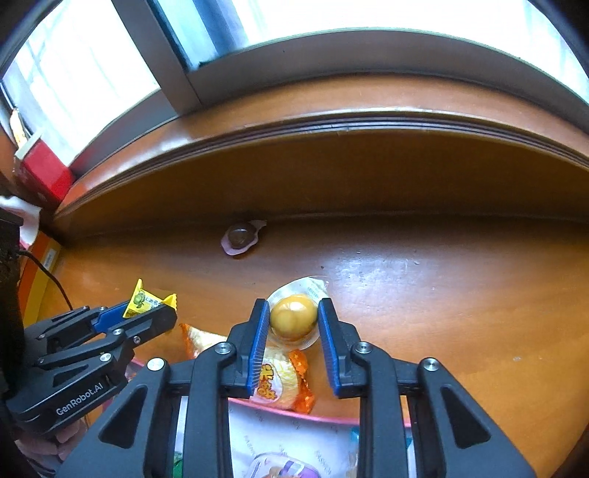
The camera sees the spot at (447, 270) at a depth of 15.5 centimeters.
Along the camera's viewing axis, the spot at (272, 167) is 17.3 centimeters out.
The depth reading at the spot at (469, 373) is 10.9 centimeters.
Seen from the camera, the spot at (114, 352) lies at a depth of 9.1 centimeters.
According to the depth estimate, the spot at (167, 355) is 17.8 centimeters from the camera.
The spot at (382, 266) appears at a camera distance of 17.4 centimeters.
